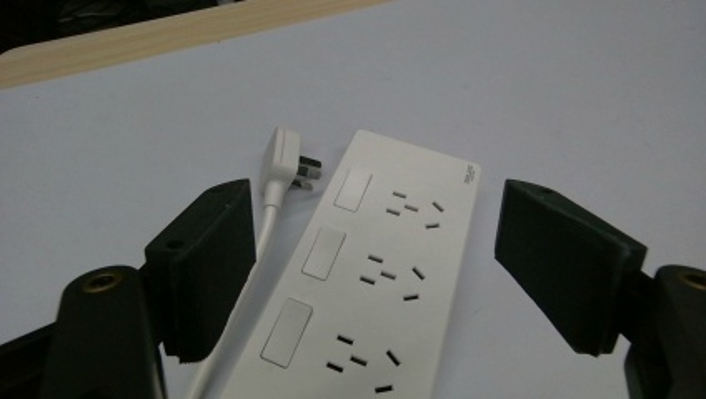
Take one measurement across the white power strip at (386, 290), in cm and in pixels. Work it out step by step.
Actual size: about 8.4 cm
Opposite edges: (290, 262), (450, 310)
Size in pixels = sqrt((450 - 290)^2 + (310 - 262)^2) = 167 px
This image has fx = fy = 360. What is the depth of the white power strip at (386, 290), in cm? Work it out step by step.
Depth = focal length * actual size / size in pixels = 360 * 8.4 / 167 = 18.1 cm
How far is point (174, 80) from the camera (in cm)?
30.1
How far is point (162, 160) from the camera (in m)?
0.26
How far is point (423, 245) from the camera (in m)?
0.20
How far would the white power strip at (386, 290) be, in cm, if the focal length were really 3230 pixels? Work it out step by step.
Depth = focal length * actual size / size in pixels = 3230 * 8.4 / 167 = 162.5 cm
